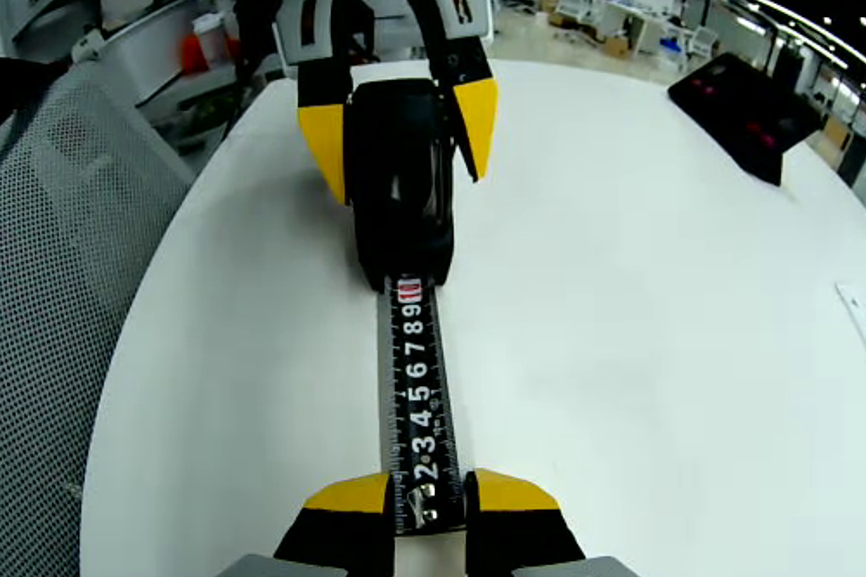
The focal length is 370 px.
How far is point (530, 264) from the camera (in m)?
0.191
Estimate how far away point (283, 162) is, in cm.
26.4
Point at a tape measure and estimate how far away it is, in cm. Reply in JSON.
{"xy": [425, 473], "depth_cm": 11.4}
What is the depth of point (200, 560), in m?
0.097
